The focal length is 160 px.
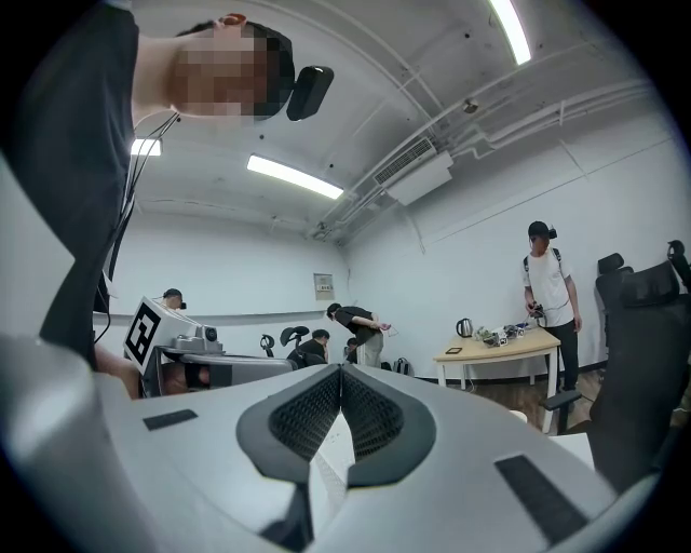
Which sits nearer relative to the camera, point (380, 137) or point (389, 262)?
point (380, 137)

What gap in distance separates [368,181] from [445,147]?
131.4 centimetres

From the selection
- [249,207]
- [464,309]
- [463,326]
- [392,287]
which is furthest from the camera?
[392,287]

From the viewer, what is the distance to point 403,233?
2767mm

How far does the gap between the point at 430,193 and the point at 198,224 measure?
390.3 centimetres

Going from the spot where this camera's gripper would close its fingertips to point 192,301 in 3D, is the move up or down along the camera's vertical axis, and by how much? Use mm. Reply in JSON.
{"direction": "down", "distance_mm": 245}

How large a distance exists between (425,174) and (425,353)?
8.813 ft

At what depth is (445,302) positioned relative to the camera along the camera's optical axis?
218.0cm

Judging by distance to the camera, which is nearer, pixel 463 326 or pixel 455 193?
pixel 463 326

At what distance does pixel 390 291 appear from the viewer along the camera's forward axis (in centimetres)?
294.9

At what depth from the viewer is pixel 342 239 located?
3890 millimetres

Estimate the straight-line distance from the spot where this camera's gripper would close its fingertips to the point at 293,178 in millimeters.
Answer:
2125

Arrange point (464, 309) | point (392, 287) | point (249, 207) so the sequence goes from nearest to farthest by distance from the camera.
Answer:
point (464, 309) < point (249, 207) < point (392, 287)

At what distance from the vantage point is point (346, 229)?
144.91 inches

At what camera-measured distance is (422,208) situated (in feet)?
8.165

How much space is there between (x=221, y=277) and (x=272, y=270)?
2.772 ft

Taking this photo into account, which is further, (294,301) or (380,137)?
(294,301)

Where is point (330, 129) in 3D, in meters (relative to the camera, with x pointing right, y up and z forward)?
(-0.139, 1.961, 1.654)

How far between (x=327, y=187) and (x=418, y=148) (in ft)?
4.103

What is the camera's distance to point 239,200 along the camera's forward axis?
7.287 feet

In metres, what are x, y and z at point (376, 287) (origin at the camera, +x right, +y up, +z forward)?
(0.689, -0.145, 3.197)

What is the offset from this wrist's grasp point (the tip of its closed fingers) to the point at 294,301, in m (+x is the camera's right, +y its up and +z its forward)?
(-0.835, -0.325, 2.708)

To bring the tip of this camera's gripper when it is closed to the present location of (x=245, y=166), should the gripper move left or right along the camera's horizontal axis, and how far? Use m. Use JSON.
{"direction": "left", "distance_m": 1.329}

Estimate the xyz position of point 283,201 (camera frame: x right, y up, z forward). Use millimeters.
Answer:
(-1026, 1396, 2615)

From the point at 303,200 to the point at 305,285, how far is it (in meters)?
1.573

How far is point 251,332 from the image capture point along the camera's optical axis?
228.3 cm

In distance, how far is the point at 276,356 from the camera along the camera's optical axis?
238.1cm
